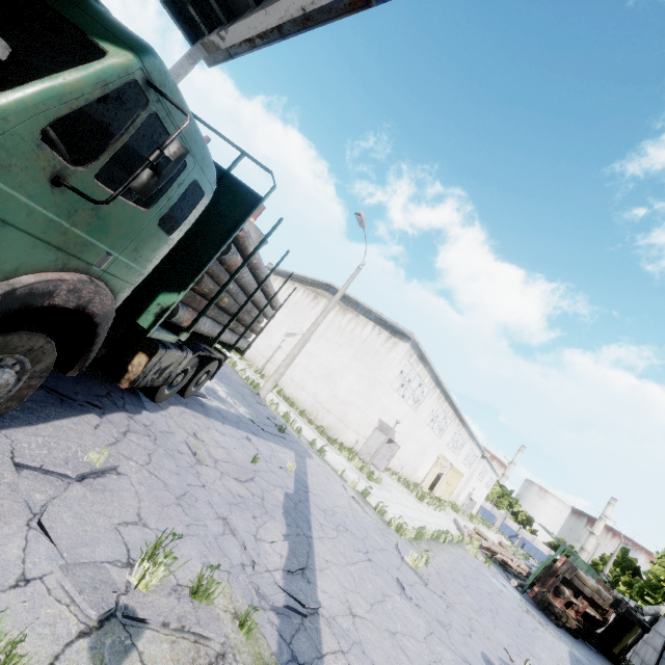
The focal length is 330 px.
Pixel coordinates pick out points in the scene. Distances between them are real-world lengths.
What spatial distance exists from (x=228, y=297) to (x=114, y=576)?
4.14 m

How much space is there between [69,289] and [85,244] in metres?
0.43

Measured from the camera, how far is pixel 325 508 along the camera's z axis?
8.50m

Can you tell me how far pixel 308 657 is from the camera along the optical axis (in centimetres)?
368

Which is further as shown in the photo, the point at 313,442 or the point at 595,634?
the point at 595,634

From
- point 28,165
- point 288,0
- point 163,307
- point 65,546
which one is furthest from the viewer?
point 288,0

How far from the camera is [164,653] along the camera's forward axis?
8.82 ft

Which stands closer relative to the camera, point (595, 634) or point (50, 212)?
point (50, 212)

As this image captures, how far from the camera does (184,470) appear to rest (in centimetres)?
544

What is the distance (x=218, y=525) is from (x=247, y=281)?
400 centimetres

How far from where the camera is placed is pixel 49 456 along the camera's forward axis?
3.60 meters

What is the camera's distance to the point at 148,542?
358 centimetres

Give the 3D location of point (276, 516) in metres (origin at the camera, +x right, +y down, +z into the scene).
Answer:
(-1.04, 3.45, 6.21)

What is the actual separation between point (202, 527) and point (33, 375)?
8.96 feet

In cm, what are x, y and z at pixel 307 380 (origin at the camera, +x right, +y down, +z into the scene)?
(-175, 333, 2289)

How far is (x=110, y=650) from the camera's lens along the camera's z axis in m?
2.44

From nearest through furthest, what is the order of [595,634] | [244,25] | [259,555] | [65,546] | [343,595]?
1. [65,546]
2. [259,555]
3. [343,595]
4. [244,25]
5. [595,634]

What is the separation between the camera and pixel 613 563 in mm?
38656

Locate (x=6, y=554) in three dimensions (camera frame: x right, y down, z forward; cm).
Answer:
(-249, 170, 254)

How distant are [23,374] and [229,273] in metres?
3.07

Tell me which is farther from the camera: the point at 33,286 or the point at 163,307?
the point at 163,307

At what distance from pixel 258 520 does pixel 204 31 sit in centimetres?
1157

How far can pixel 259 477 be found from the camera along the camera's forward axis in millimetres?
7336
